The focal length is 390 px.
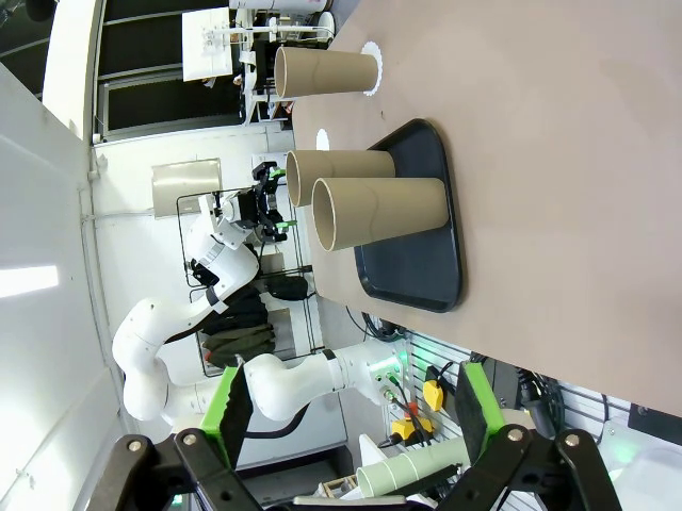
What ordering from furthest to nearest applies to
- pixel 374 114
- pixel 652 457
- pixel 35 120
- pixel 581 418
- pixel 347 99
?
pixel 35 120 → pixel 347 99 → pixel 374 114 → pixel 581 418 → pixel 652 457

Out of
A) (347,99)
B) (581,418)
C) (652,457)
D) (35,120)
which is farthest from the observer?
(35,120)

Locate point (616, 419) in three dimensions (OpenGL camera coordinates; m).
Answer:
(0.360, -0.200, -0.392)

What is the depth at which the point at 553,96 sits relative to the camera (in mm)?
288

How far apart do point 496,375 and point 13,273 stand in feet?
8.988

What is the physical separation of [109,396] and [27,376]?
1612 millimetres

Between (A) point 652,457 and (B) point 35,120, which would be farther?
(B) point 35,120

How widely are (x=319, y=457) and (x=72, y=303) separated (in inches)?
148.96

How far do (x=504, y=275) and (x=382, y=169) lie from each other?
10.50 inches

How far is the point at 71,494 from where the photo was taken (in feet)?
6.311

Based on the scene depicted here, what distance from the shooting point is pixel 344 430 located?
15.313 ft

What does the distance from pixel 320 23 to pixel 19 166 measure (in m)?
2.632

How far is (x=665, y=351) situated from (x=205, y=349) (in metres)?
4.160

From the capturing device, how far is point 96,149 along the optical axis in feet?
11.623

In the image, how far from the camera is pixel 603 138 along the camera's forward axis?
25.1 centimetres

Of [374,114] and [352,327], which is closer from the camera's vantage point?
[374,114]

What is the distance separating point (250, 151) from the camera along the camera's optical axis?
13.567 feet

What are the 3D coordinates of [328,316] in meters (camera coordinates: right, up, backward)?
(-0.149, -0.502, -4.007)

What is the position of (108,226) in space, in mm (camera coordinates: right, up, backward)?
(-2543, 458, -3654)

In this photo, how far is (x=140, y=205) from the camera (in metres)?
3.766

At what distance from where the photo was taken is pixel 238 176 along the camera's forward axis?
4.110 metres

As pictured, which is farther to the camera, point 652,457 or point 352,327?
point 352,327

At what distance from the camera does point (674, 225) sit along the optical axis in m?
0.205
